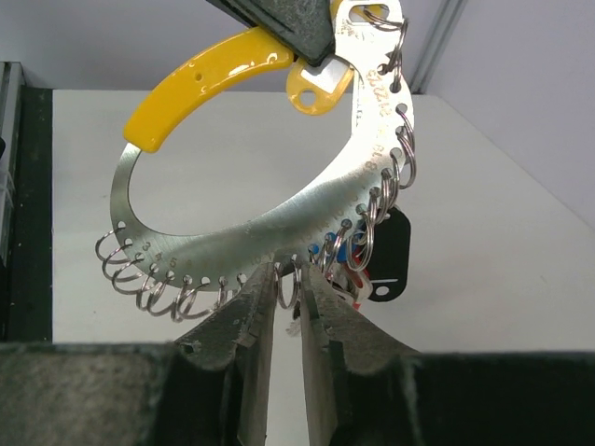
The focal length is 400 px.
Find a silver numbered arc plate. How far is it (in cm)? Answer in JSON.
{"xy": [220, 254], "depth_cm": 15.5}
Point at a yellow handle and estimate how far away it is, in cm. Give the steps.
Location: (248, 55)
Edges: (124, 136), (275, 39)
Size in pixels = √((275 − 124)² + (136 − 39)²) = 179 px
Physical size ≈ 6.9 cm
Depth = focal length × physical size ÷ size in pixels = 400 × 6.9 ÷ 179 = 15.4 cm
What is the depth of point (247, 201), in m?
0.47
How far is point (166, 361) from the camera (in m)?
0.03
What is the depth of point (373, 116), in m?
0.15
